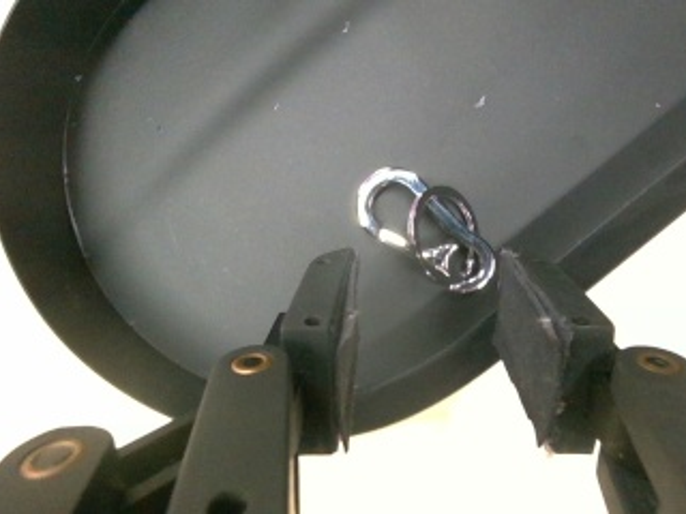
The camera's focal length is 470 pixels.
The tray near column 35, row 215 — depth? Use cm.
13.8 centimeters

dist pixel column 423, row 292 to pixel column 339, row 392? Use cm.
7.8 centimeters

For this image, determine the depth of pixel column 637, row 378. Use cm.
6.3 centimeters

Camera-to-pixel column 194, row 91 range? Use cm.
14.8 centimeters

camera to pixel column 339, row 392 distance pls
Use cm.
7.6 centimeters

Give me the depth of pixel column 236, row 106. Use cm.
14.7 centimeters

